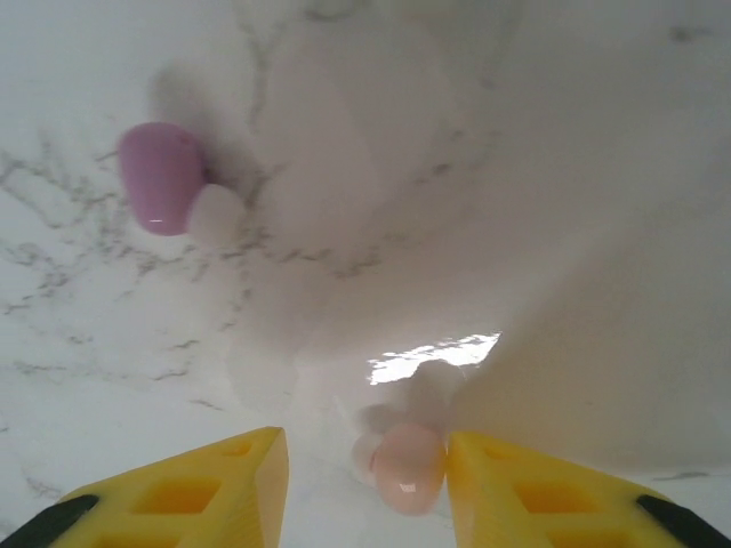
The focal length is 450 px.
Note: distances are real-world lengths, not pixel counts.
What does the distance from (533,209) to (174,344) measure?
0.323 ft

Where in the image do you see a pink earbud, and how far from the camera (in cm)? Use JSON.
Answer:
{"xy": [408, 466], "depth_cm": 9.0}

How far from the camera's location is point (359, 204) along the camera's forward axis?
0.081 meters

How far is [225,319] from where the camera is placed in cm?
11.0

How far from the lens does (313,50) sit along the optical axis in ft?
0.236

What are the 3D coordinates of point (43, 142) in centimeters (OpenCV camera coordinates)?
(-7.6, -3.2, 10.6)

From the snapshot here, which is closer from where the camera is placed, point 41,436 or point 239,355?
point 239,355

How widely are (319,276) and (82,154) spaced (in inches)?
2.49

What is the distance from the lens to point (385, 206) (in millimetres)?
80

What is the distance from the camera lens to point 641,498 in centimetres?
6.4

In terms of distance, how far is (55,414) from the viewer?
0.174 m

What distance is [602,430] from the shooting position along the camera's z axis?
0.273 feet

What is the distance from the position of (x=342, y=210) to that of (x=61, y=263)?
92 mm

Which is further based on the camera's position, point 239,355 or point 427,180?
point 239,355

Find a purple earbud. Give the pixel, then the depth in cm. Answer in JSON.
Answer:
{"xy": [161, 176], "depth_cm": 8.1}

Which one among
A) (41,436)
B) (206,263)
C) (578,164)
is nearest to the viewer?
(578,164)

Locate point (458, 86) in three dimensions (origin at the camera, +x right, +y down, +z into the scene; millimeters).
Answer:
(14, -28, 66)

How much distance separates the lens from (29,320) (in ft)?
0.485

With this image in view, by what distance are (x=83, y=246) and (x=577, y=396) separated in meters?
0.123
